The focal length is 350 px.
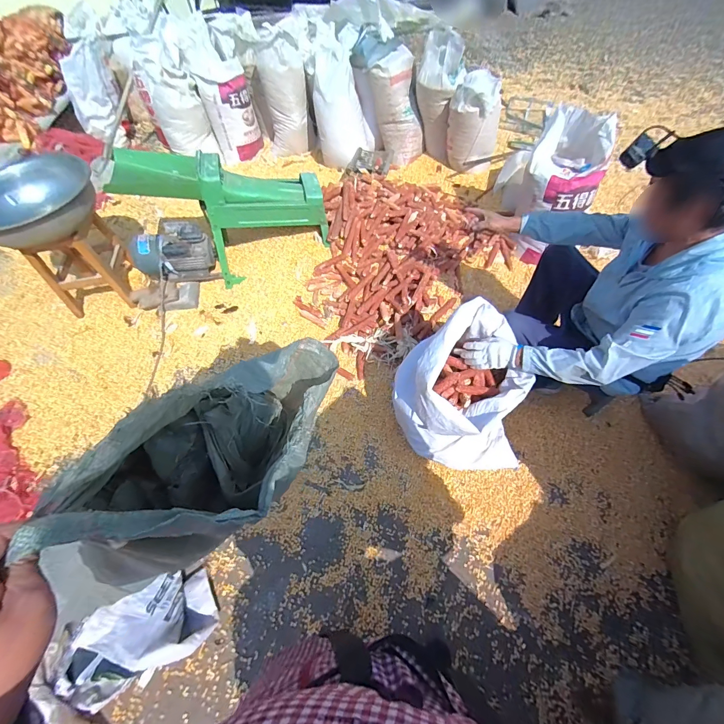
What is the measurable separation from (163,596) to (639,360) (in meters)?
1.613

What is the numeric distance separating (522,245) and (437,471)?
4.416ft

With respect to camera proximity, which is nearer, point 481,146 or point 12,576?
point 12,576

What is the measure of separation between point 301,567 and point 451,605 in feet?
1.686

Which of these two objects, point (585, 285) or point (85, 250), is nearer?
point (585, 285)

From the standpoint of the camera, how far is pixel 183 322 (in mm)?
1850

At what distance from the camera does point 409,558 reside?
121.4cm

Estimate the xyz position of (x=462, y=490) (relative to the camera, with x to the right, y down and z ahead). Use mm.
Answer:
(376, 481, 1321)

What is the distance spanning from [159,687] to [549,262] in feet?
6.523

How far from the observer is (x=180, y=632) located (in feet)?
3.552

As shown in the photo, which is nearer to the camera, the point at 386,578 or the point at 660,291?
the point at 660,291

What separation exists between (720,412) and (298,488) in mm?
1441

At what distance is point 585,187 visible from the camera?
5.373 feet

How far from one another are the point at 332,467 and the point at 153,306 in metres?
1.349

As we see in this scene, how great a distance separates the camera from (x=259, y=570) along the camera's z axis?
1222mm

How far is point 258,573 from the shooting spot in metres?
1.218

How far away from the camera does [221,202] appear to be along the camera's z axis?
1.624 metres

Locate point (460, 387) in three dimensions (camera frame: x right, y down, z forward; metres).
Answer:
(0.328, 0.085, 1.177)

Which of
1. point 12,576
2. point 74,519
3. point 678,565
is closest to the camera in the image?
point 12,576

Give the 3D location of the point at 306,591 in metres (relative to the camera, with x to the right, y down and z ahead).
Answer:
(-0.187, 0.768, 1.178)

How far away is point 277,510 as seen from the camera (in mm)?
1326

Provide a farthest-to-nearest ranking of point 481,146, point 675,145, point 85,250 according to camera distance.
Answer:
point 481,146
point 85,250
point 675,145

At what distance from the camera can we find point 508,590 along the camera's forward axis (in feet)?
3.788
